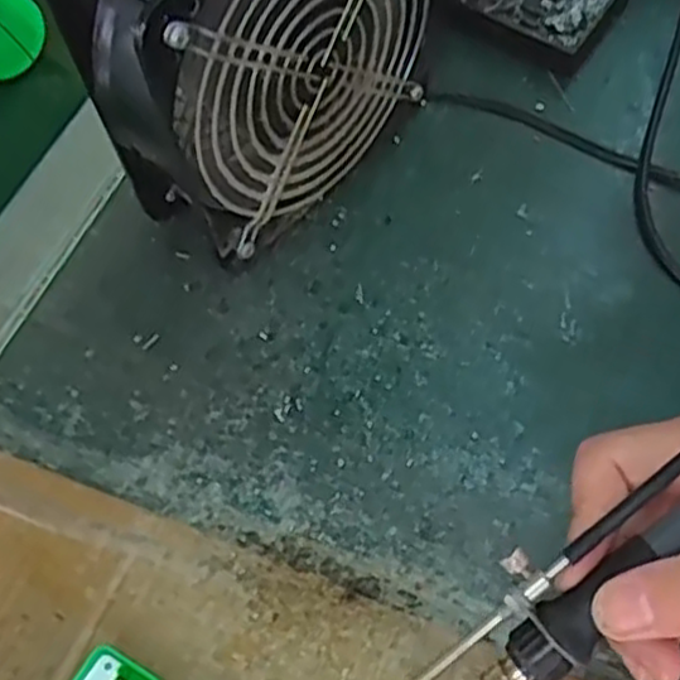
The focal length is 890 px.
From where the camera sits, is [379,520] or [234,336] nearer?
[379,520]

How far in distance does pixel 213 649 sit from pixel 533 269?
0.679 ft

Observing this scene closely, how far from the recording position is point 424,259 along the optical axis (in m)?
0.399

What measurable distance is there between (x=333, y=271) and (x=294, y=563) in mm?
130

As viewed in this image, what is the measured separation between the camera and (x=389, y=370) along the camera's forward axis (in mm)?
380

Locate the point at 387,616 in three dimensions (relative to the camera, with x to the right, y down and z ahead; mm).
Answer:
(18, 102, 328)

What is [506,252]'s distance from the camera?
0.400m

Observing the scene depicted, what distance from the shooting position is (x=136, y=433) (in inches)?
14.70

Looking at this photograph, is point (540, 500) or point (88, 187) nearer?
point (540, 500)

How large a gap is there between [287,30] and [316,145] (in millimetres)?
66

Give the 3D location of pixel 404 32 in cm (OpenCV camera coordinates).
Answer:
(2.7, -12.9, 37.7)

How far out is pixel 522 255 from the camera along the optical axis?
0.399 meters

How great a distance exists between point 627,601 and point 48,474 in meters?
0.227

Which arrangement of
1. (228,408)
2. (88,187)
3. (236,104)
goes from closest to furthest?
(236,104) → (228,408) → (88,187)

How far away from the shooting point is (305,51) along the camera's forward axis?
34.0 cm

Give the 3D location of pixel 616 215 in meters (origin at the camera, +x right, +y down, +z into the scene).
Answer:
(0.127, -0.058, 0.402)

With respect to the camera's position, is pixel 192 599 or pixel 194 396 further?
pixel 194 396

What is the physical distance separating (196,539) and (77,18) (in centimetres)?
19.0

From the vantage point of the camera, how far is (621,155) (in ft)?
1.349

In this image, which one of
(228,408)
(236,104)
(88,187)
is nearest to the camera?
(236,104)

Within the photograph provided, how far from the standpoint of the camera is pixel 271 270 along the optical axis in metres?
0.403

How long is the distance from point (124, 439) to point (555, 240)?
20.6cm

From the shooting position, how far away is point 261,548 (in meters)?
0.344
